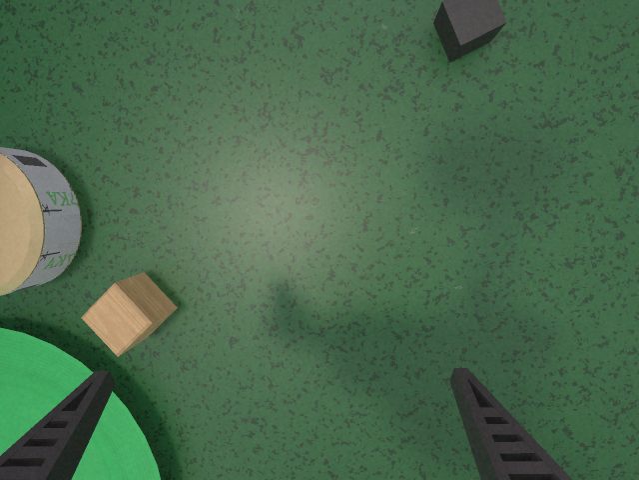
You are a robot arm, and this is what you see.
left or right of the gripper, the block at (467,25)? Answer in JSON.
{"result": "right"}
Where does pixel (46,220) sit, left or right, with respect to the gripper? Answer in JSON.
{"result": "left"}
In this wrist-cam shot, is pixel (131,344) on the left or the right side of the fingers? Answer in JSON.
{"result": "left"}
Check the distance from my fingertips to the cube at (129,312). Measure in centimetres. Answer in JSON.
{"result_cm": 13}
teleop check: sideways distance from claw to pixel (122,32) (centimetres)? Answer in JSON. Use signs: + is right.
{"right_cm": -10}
how much further does the gripper need to advance to be level with the block at (467,25)
Measure in centimetres. Answer in JSON.
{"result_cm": 13}
